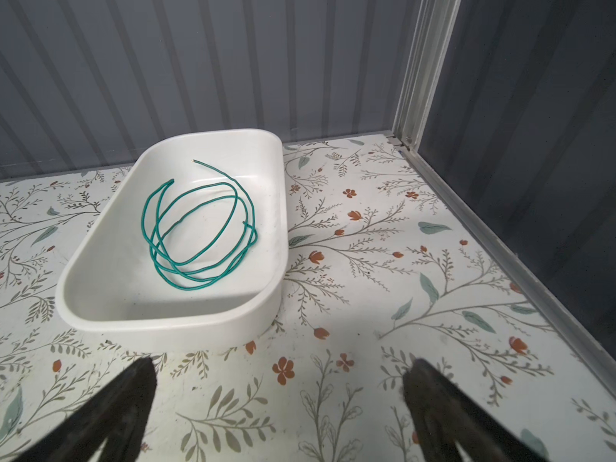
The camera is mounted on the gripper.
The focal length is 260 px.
> What's the z-distance of the spot at (109,85) from the camera?
(a) 71.4 centimeters (b) 34.9 centimeters (c) 17.1 centimeters
(b)
> The spot at (69,203) or the spot at (349,28), which one's closer?
(a) the spot at (349,28) (b) the spot at (69,203)
(b)
> What's the 3D distance the spot at (109,85) to the spot at (69,203)?
(a) 8.3 centimeters (b) 36.0 centimeters (c) 17.2 centimeters (d) 75.0 centimeters
(c)
> Which is the more faraway one, the spot at (20,63) or the spot at (80,253)?
(a) the spot at (80,253) (b) the spot at (20,63)
(b)
> distance from the spot at (197,186) to the spot at (20,63)?
(a) 12.7 centimeters (b) 19.4 centimeters (c) 29.6 centimeters (d) 8.3 centimeters
(c)
